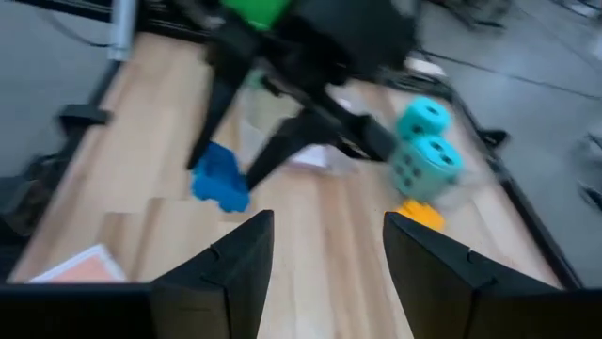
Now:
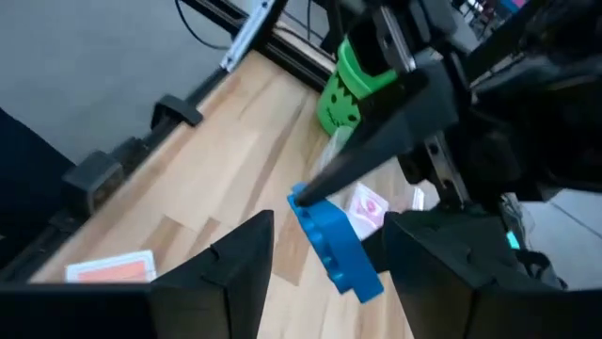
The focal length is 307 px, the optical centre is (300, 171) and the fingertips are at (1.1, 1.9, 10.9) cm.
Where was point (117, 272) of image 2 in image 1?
[76, 271]
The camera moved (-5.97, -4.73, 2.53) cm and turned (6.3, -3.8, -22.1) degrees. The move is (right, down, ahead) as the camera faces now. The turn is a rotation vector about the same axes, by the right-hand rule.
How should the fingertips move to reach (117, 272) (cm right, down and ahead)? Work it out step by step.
Same point in image 1: (76, 271)
Lens distortion: small
Corrected for the turn = (76, 271) rotated by (-6.3, 3.8, 22.1) degrees = (74, 215)
Parallax in y = 215 - 272 = -57 px
Pixels from centre = 215 - 171 = 44 px
Depth = (focal length * move down - pixels from centre * move ahead) / parallax = (307 * (-4.73) - 44 * 2.53) / (-57) = (-1452.11 - 111.32) / (-57) = -1563.43 / (-57) = 27.4 cm
Right of the camera ~ -16.5 cm
Down from the camera ~ 9.1 cm
Offset = (right, down, depth) - fingertips = (-16.5, 9.1, 27.4) - (1.1, 1.9, 10.9) = (-17.6, 7.2, 16.5) cm
If I closed now, would that point be between the fingertips? no
